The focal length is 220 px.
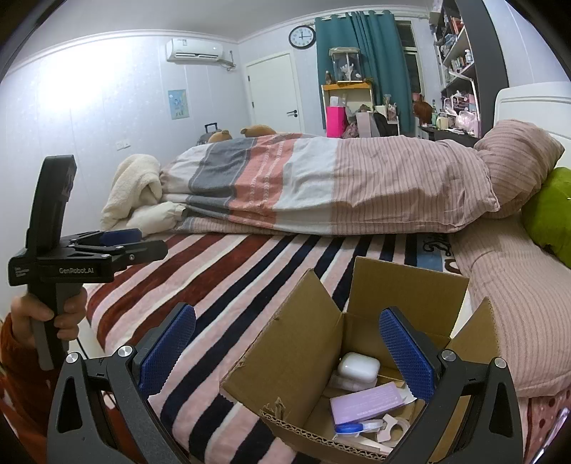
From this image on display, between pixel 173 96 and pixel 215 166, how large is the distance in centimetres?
230.7

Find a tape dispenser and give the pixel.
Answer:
(387, 429)

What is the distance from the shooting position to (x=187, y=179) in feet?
2.425

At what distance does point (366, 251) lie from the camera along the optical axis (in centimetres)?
53.1

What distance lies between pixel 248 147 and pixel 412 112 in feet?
8.080

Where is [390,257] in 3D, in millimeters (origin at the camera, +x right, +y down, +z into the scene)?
(258, 33, 494)

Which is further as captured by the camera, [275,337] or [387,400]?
[387,400]

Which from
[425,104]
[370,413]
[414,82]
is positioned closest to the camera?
[370,413]

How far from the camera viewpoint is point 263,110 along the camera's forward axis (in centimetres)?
303.2

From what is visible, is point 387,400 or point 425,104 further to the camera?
point 425,104

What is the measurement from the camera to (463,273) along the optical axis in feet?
1.199

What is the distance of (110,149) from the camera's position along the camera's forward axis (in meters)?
1.593

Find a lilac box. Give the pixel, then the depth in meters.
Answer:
(367, 402), 0.195 meters

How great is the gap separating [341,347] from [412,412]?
0.465ft

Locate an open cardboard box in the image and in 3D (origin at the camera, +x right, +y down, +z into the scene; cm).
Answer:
[303, 356], at (1.8, 10.4, 18.4)

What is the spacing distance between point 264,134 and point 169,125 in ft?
6.948

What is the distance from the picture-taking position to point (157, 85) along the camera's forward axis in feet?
5.884

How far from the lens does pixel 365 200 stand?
19.36 inches

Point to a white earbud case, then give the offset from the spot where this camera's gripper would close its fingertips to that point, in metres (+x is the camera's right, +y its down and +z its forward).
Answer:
[358, 366], offset (0.090, 0.114, 0.100)

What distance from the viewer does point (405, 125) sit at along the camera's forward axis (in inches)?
81.88

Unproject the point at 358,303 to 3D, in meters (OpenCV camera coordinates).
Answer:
(0.083, 0.067, 0.230)
